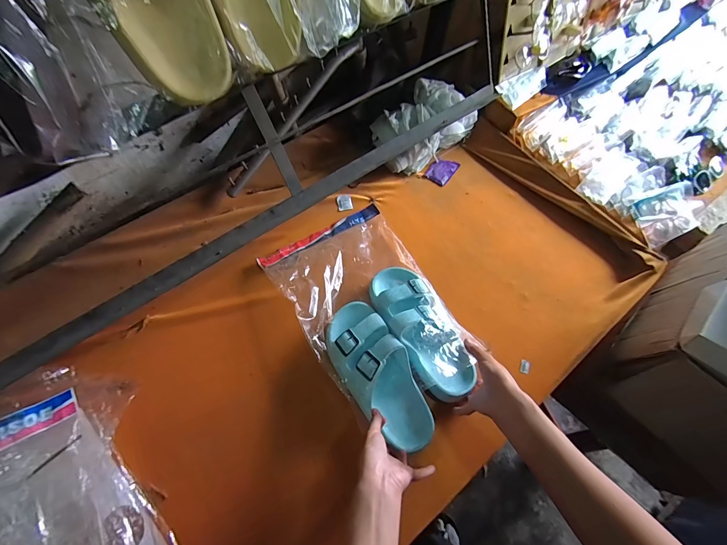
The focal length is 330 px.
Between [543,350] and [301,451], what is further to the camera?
[543,350]

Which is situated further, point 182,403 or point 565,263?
point 565,263

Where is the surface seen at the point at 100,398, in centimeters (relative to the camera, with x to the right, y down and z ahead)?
(-39.3, 18.8, 49.6)

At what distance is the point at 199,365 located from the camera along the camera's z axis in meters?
0.554

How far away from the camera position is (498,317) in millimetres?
615

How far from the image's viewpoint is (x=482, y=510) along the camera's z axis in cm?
101.8

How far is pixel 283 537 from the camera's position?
45.9 cm

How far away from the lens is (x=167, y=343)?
566 mm

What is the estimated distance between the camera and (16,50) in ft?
0.730

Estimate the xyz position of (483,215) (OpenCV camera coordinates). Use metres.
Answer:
(0.258, -0.123, 0.716)

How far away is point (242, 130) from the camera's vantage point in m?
0.694

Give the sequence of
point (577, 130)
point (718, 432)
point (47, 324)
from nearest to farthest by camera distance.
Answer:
point (718, 432)
point (47, 324)
point (577, 130)

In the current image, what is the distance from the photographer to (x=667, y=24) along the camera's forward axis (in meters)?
0.918

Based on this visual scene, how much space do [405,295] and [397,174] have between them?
0.331 metres

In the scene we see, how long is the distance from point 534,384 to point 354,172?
0.475 m

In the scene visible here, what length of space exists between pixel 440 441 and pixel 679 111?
98.9 centimetres

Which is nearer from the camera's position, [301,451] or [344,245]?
[301,451]

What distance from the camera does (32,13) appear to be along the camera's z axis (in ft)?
0.752

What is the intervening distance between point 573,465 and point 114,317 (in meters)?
0.617

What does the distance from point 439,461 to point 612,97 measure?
1000mm

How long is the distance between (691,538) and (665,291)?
2.553 feet

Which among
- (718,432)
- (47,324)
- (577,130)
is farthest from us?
(577,130)

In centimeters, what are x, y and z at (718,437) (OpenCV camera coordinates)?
(48.4, 22.4, 45.2)
